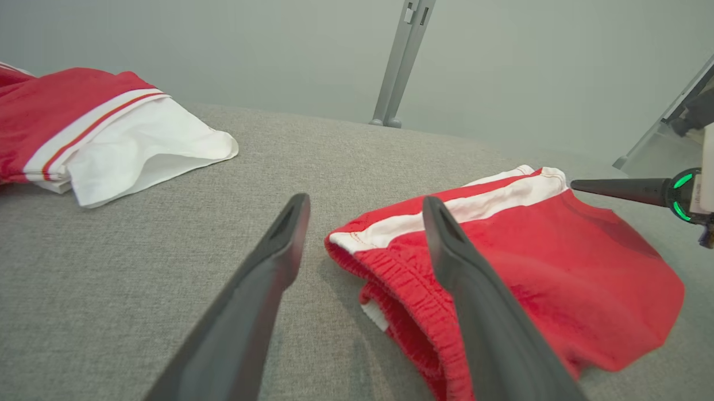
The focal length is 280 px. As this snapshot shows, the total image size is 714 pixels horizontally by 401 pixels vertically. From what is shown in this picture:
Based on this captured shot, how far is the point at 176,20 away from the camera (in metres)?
0.481

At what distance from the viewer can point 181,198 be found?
195mm

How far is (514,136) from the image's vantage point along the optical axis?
2.700 ft

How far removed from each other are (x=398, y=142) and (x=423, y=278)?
0.780 ft

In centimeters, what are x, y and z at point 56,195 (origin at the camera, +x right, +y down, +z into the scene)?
(-19.7, -0.3, 17.2)

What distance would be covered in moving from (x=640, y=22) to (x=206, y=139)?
102.1 cm

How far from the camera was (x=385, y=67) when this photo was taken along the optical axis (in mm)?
610

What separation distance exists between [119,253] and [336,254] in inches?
4.92

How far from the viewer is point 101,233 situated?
0.162 m

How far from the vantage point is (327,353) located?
14.7cm

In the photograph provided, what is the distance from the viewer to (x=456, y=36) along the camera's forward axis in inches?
23.63

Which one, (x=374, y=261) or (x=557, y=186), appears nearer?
(x=374, y=261)

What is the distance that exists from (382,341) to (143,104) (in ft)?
0.945

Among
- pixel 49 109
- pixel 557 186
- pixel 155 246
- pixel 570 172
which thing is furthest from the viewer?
pixel 570 172

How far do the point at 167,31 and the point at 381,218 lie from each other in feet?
1.900

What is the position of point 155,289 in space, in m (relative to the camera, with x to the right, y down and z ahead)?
(-0.108, 0.048, 0.148)

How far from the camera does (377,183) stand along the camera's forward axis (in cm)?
26.2

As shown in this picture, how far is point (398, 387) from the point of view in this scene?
0.472ft

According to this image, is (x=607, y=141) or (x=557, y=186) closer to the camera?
(x=557, y=186)

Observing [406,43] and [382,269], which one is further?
[406,43]

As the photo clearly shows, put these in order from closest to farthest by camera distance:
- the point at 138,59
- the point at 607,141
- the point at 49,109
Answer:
the point at 49,109, the point at 138,59, the point at 607,141

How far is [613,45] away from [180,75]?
1.040 m

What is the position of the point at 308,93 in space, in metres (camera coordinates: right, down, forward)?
(-0.107, -0.240, 0.617)
